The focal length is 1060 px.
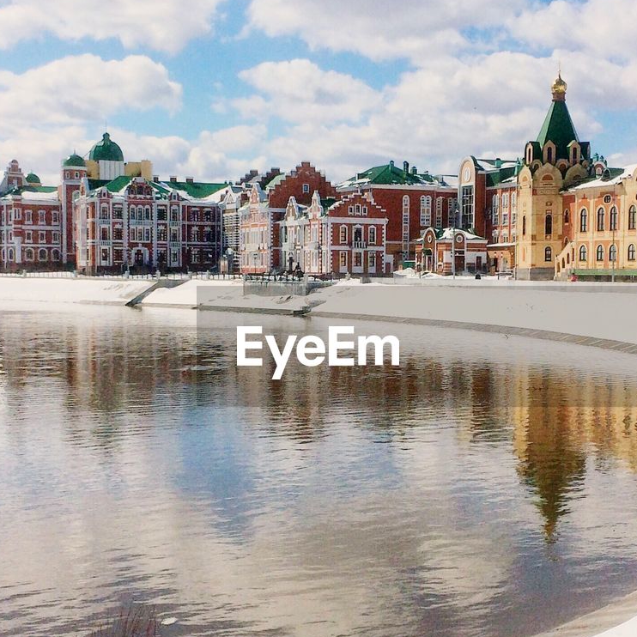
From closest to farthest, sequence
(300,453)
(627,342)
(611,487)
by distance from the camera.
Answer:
(611,487) < (300,453) < (627,342)

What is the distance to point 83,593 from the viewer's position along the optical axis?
39.9 ft

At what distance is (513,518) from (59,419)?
14.0 meters

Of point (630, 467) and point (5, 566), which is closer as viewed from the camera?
point (5, 566)

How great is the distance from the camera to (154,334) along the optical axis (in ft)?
185

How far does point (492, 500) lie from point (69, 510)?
6.61 meters

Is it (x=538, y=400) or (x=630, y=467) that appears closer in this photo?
(x=630, y=467)

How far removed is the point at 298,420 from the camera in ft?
84.1

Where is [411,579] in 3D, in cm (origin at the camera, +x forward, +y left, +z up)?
(1251, -111, -312)

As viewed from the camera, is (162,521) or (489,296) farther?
(489,296)

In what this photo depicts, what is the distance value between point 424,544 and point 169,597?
3.74 m

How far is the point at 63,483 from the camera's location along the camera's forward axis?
60.0ft

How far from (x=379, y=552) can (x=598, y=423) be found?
12.2 meters

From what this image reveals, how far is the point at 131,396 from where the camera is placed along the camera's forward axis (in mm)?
30461

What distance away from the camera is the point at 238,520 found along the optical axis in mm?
15574

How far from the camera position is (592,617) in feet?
35.6

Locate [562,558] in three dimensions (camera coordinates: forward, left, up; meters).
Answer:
(13.26, -3.11, -3.06)

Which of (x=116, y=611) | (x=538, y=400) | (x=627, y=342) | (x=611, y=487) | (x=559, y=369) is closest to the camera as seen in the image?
(x=116, y=611)

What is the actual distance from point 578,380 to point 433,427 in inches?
422

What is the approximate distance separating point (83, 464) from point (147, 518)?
178 inches

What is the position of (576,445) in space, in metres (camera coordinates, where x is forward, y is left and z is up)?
(21.67, -5.36, -2.64)

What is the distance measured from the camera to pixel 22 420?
25804mm

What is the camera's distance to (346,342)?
2104 inches
